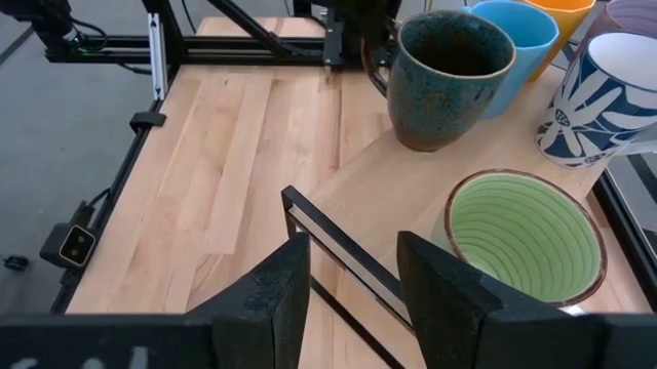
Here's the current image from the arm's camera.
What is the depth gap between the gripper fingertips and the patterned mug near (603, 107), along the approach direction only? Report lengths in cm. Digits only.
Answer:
18.8
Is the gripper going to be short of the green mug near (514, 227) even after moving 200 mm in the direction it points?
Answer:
nope
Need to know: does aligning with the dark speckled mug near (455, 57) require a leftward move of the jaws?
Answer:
nope
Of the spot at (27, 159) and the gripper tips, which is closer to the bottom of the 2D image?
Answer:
the gripper tips
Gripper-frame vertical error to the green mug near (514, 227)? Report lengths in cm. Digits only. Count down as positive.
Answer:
5.0
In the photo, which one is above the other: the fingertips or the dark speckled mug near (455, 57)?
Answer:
the dark speckled mug near (455, 57)
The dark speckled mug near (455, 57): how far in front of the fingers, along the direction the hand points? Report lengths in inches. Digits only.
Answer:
10.2
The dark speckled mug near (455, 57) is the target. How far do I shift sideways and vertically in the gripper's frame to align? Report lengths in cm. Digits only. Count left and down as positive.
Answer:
(-11.9, -6.0)
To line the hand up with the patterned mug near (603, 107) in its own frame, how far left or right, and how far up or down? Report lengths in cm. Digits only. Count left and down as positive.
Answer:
(-22.3, -2.1)
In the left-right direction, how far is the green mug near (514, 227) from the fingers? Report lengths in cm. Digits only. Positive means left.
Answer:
-11.9
